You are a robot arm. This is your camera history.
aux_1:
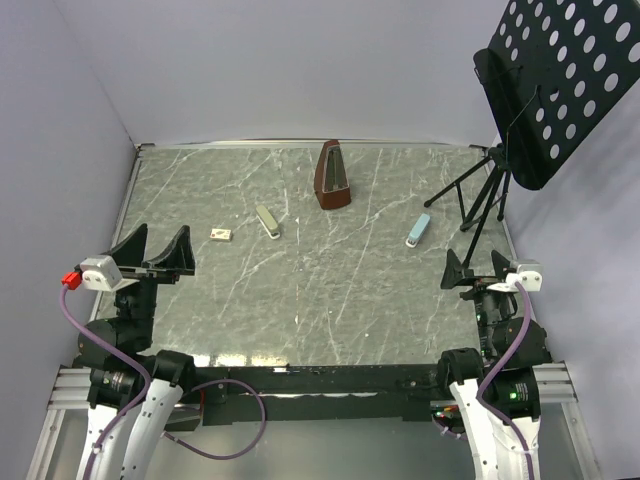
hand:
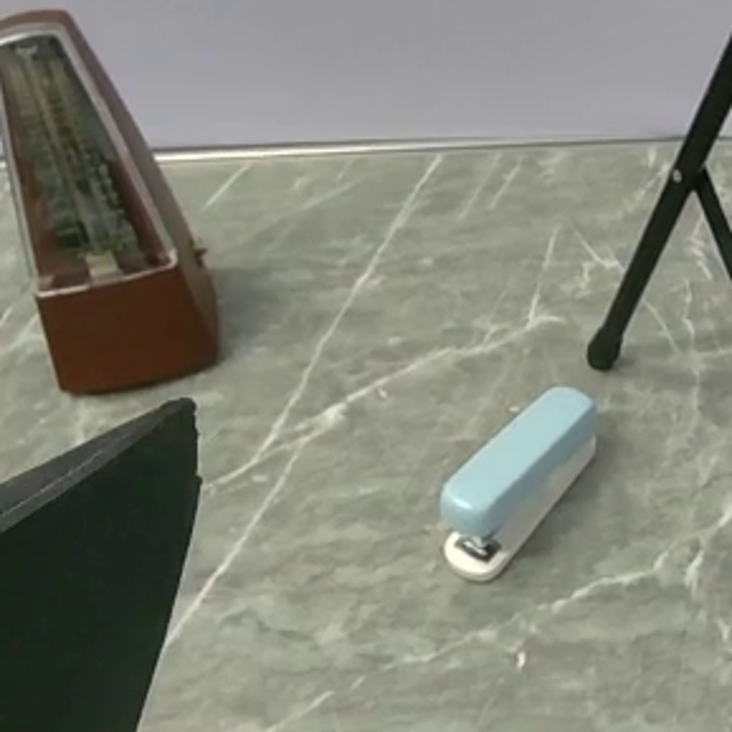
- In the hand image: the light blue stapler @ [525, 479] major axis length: 0.11 meters.
